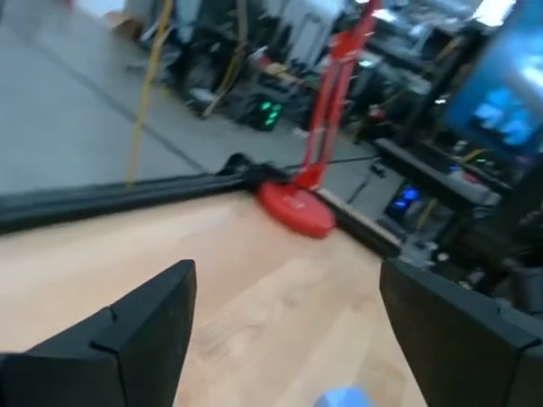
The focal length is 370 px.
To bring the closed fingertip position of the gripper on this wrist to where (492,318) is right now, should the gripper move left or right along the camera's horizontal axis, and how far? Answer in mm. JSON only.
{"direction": "right", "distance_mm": 37}

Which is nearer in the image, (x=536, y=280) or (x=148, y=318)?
(x=148, y=318)

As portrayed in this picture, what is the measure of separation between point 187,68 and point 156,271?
4.557 metres

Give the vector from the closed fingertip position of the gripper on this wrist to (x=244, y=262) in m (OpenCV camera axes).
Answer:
(-0.038, 0.052, 0.337)

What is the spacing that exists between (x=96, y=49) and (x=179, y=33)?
112.1 centimetres

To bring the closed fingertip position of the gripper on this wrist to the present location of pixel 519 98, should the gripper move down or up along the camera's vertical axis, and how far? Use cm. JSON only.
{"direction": "up", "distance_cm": 32.6}

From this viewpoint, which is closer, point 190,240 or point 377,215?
point 190,240

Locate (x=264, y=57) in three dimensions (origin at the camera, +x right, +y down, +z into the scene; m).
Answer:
(-0.105, -1.936, 4.860)

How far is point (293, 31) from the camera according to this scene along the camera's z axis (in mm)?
5066

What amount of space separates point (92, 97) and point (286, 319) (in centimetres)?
336.4

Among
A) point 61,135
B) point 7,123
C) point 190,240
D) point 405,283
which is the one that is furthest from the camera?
point 61,135

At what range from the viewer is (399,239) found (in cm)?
81.0

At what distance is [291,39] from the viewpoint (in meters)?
5.111

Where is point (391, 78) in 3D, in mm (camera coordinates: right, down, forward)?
(1604, -1673, 4997)

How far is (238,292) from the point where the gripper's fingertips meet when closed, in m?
0.292

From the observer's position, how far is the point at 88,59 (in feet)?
13.483

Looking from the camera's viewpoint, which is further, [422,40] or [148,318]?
[422,40]

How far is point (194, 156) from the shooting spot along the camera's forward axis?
309.5 cm

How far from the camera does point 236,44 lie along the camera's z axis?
169.47 inches

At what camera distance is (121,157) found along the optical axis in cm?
245.9

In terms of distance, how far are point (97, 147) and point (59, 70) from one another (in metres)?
1.509

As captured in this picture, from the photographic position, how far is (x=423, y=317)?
0.280ft

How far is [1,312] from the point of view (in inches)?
9.48

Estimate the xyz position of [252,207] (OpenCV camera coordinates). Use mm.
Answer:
(-32, 7, 605)

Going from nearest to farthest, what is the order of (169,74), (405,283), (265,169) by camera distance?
(405,283) → (265,169) → (169,74)

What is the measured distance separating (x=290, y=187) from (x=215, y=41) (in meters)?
4.143

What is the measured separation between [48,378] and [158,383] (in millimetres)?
39
